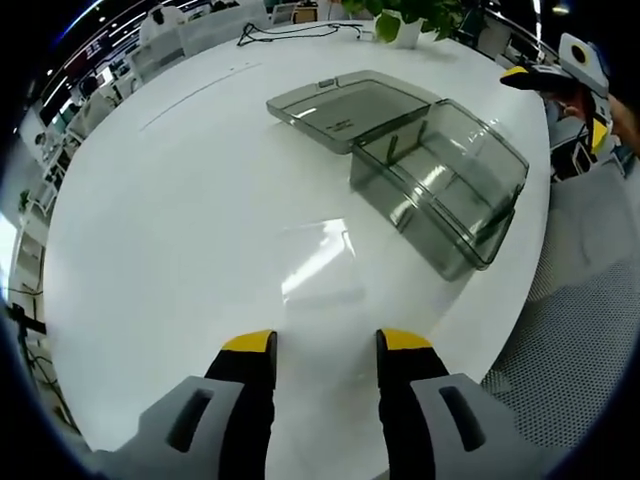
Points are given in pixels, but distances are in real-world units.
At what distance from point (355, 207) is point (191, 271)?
0.136 meters

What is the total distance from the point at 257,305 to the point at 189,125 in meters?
0.268

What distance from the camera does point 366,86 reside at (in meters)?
0.208

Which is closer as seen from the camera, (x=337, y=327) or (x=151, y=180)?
(x=337, y=327)

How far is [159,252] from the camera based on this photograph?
0.143m

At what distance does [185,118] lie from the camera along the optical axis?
0.232 m

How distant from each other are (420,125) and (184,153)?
26.0cm

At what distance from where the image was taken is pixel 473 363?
0.105 m

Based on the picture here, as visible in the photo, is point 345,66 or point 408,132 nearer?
point 408,132

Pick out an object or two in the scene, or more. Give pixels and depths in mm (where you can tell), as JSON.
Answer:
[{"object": "clear divider", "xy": [315, 255]}, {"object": "box", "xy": [440, 184], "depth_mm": 167}]

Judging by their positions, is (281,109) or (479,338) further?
(281,109)

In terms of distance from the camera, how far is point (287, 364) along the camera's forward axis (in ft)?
0.370

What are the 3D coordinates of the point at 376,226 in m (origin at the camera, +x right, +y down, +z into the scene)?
(0.038, -0.009, 0.151)

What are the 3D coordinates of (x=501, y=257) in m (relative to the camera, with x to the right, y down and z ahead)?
(0.158, 0.017, 0.138)

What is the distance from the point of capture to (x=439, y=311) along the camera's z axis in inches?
4.89

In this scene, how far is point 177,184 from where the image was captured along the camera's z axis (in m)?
0.174

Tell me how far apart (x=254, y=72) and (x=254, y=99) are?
0.135m

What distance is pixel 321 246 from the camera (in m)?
0.145
